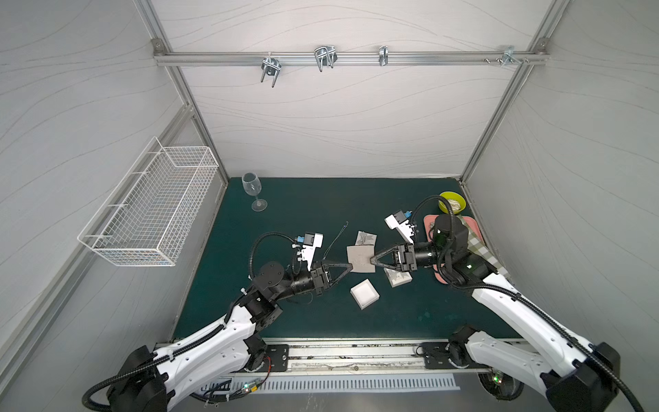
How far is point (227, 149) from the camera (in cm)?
112.5
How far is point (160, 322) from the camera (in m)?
0.795
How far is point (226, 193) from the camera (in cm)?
119.8
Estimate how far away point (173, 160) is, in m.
0.809
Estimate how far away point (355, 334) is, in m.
0.798
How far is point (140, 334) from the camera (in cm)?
71.9
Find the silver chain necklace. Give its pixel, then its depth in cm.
(332, 243), 101.2 cm
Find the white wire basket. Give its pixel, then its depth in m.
(149, 216), 0.701 m
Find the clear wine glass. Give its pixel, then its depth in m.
(251, 182), 0.988 m
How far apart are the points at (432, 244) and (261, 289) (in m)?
0.411
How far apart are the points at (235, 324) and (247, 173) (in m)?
0.620
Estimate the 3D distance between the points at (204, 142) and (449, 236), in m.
1.012
